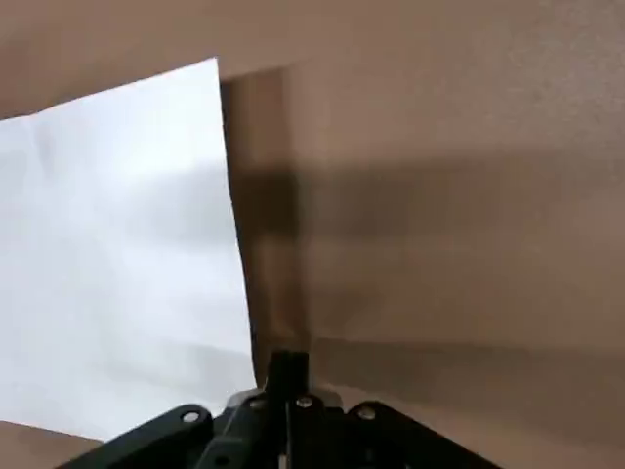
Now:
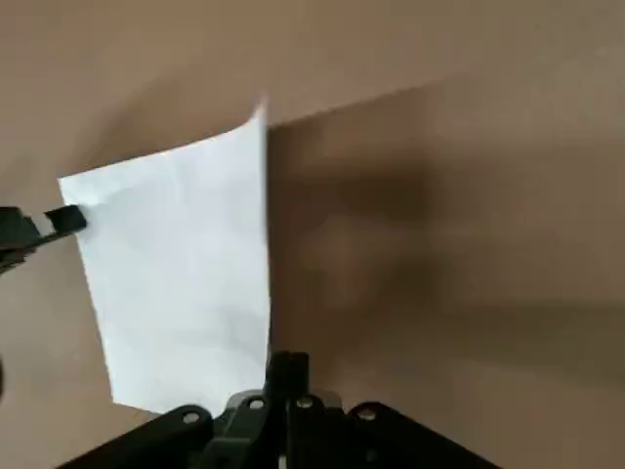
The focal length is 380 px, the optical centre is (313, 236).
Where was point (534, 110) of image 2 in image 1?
[401, 93]
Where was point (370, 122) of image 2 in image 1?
[240, 95]
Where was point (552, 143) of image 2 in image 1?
[417, 129]
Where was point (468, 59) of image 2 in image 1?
[338, 31]
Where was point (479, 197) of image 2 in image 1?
[346, 185]
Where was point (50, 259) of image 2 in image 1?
out of view
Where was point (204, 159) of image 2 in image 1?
[65, 127]
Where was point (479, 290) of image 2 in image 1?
[345, 287]
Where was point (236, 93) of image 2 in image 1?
[102, 52]
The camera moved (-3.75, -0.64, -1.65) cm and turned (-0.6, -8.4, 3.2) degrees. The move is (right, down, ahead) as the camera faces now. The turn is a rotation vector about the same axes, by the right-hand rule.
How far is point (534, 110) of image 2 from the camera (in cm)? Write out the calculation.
Match in image 1: (401, 93)
Lens distortion: small
With the camera's turn undone = (401, 93) rotated by (0.6, 8.4, -3.2) degrees = (454, 75)
Shift in x = 454 − 534 = -80 px
Pixels from centre = 454 − 313 = 141 px
Depth = (focal length × move right − pixels from centre × move ahead) / shift = (380 × (-3.75) − 141 × (-1.65)) / (-80) = (-1425 − (-232.65)) / (-80) = -1192.35 / (-80) = 14.9 cm
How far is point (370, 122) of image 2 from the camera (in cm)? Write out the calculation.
Match in image 1: (240, 95)
Lens distortion: small
With the camera's turn undone = (240, 95) rotated by (0.6, 8.4, -3.2) degrees = (289, 96)
Shift in x = 289 − 370 = -81 px
Pixels from centre = 289 − 313 = -24 px
Depth = (focal length × move right − pixels from centre × move ahead) / shift = (380 × (-3.75) − (-24) × (-1.65)) / (-81) = (-1425 − 39.6) / (-81) = -1464.6 / (-81) = 18.1 cm
